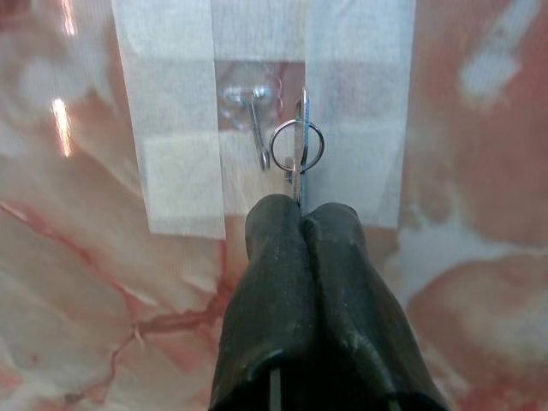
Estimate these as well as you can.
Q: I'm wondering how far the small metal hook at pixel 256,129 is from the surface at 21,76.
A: 9.0 cm
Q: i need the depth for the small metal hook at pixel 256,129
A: 12.4 cm
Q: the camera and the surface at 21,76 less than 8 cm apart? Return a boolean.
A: false
